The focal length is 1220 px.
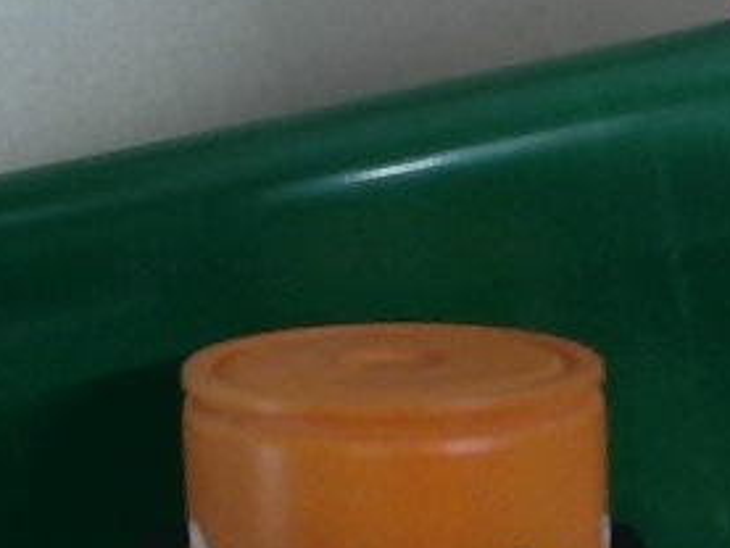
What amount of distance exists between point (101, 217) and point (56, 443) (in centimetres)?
3.4

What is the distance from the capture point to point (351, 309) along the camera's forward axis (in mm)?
168

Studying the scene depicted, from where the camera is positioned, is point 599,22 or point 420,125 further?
point 599,22

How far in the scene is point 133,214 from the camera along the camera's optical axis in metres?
0.166

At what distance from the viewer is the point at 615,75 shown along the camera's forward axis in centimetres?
16.1

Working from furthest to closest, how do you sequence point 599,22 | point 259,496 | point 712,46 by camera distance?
point 599,22
point 712,46
point 259,496

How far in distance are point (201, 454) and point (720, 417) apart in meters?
0.077

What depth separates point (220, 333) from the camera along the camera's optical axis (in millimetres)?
170

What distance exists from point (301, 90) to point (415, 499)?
0.135 metres

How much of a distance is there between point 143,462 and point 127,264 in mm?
29

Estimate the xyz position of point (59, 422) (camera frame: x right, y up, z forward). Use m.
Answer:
(-0.044, -0.021, 0.174)

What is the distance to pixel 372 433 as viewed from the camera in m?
0.117

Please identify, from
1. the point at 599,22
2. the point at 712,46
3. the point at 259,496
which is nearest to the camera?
the point at 259,496

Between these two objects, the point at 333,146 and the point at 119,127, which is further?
the point at 119,127

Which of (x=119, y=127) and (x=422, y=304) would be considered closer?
(x=422, y=304)

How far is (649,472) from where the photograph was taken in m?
0.173

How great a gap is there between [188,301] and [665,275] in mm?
64

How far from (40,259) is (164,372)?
0.023 metres

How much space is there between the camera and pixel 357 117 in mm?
166

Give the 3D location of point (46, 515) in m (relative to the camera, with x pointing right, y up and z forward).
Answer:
(-0.046, -0.035, 0.178)

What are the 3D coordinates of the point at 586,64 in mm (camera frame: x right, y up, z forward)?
(30, 28, 164)

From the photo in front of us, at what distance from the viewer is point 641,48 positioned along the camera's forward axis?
0.538 ft

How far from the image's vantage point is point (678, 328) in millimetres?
167
